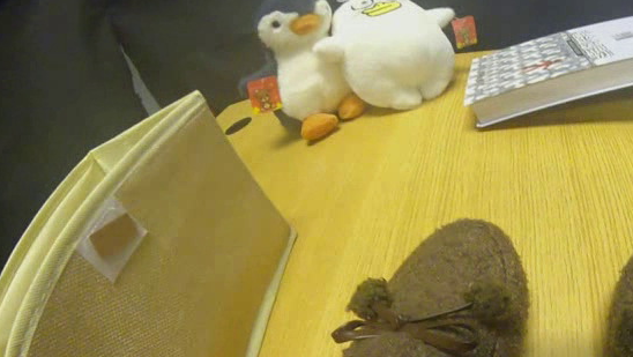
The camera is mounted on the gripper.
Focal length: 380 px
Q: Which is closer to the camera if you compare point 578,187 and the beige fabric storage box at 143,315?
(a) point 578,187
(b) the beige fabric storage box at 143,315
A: (b) the beige fabric storage box at 143,315
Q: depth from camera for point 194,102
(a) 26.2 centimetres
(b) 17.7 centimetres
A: (a) 26.2 centimetres
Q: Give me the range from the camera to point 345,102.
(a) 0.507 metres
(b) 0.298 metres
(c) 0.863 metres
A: (a) 0.507 metres
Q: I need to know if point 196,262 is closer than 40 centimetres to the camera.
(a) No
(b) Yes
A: (b) Yes
